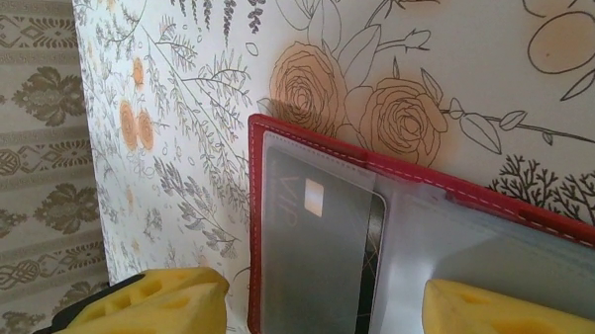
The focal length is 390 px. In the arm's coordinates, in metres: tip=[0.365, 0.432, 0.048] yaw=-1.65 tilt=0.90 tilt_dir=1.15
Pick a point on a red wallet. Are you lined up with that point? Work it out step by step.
Red wallet: at (460, 192)
Where the gripper would land if lowered straight down: (384, 270)
Error right in the image ≈ 0.020 m
Error up in the image ≈ 0.026 m
Image right, in the arm's axes = (cos(yaw), sin(yaw)) = (cos(-1.65), sin(-1.65)) = (-0.079, -0.997)
Image up, in the arm's axes = (-sin(yaw), cos(yaw)) = (0.997, -0.079)
Move = error right × image right + error up × image up = 0.020 × (-0.079, -0.997) + 0.026 × (0.997, -0.079) = (0.024, -0.022) m
New position = tip + move = (0.365, 0.432) + (0.024, -0.022) = (0.389, 0.410) m
Length of the move = √(0.024² + (-0.022)²) = 0.033 m
Lined up (within 0.02 m)? 0.033 ≥ 0.02, so no
